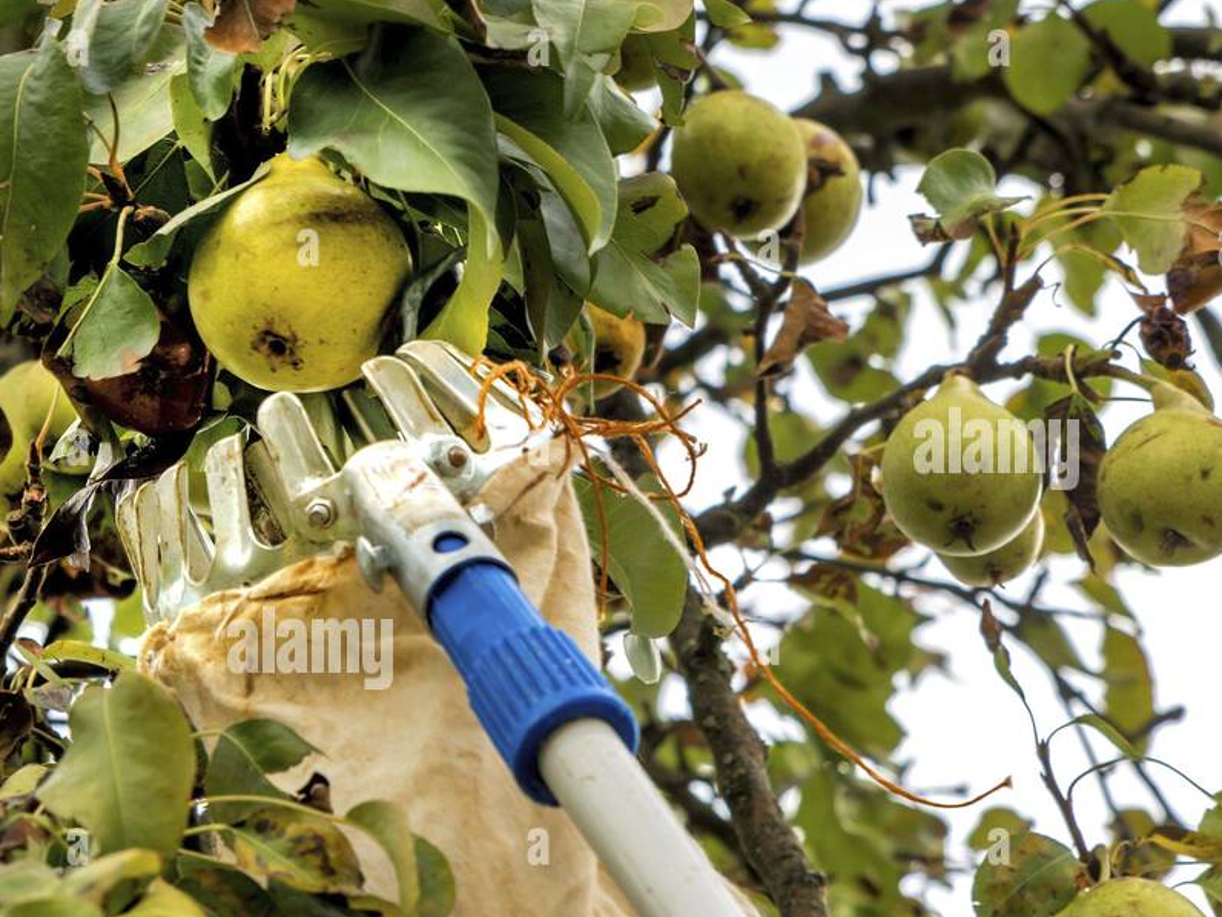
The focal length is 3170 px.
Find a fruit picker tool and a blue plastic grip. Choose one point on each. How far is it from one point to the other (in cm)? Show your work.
Fruit picker tool: at (571, 765), depth: about 103.7 cm
Blue plastic grip: at (518, 668), depth: about 104.9 cm
Gap in the image plane: about 3.6 cm
Depth gap = 104.9 - 103.7 = 1.2 cm
Total distance = sqrt(gap in the image plane^2 + depth gap^2) = sqrt(3.6^2 + 1.2^2) = 3.8 cm
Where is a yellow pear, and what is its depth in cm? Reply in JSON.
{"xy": [297, 280], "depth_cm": 121.4}
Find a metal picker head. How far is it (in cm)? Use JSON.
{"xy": [312, 473], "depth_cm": 117.8}
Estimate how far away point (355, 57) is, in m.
1.237
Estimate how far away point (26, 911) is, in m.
1.026
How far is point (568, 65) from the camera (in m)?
1.216
